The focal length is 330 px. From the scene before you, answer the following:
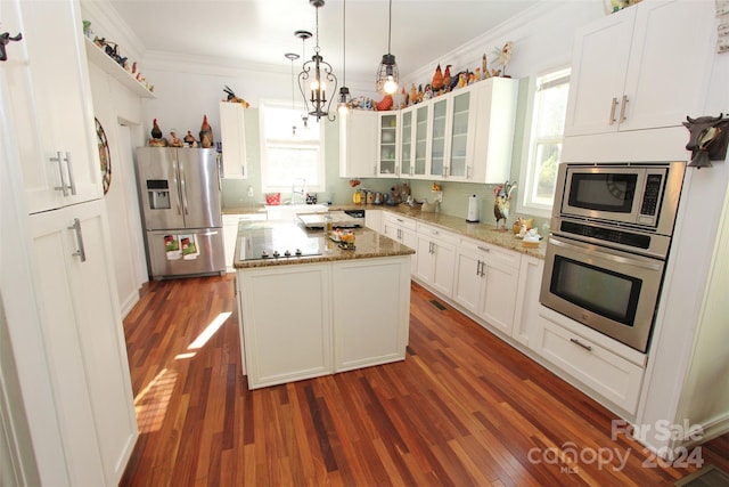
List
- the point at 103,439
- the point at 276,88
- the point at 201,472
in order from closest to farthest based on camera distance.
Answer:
the point at 103,439
the point at 201,472
the point at 276,88

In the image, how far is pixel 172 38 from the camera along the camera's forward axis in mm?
3773

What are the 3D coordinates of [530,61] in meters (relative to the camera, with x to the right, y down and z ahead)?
(1.55, -1.70, 3.10)

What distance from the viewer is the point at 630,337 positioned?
1.86 m

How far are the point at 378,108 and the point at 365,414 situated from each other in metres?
4.40

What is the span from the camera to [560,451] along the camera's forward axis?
1792 millimetres

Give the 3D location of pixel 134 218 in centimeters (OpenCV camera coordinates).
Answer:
(-279, -30, 403)

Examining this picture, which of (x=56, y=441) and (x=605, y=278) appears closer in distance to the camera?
(x=56, y=441)

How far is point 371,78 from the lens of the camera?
5.25m

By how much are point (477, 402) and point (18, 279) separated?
2.30 m

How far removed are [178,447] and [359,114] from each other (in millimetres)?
4539

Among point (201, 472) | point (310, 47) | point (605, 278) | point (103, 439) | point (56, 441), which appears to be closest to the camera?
point (56, 441)

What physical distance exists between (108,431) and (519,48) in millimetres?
4132

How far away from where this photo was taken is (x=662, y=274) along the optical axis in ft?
5.60

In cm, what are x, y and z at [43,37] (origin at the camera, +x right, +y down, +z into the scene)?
(-104, -67, 108)

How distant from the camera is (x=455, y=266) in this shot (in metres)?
3.45

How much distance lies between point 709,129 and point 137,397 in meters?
3.43

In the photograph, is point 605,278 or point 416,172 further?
point 416,172

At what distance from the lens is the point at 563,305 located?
2254 mm

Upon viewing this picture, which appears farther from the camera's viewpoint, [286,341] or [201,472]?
[286,341]

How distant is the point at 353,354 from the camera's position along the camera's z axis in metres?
2.47

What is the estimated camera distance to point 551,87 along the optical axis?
2.94 m

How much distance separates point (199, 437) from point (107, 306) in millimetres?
900
